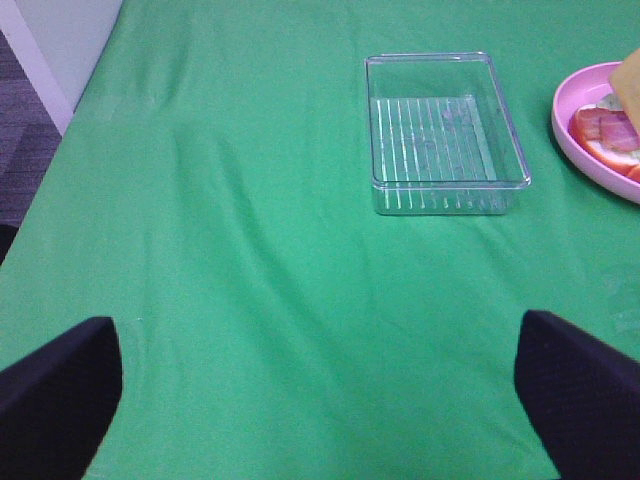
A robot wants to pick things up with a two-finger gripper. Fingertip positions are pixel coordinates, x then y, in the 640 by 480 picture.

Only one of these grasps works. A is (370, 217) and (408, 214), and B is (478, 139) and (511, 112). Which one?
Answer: B

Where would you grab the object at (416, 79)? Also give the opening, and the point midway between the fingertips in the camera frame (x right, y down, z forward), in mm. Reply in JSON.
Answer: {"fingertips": [[467, 126], [517, 112]], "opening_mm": 59, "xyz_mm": [180, -102, 512]}

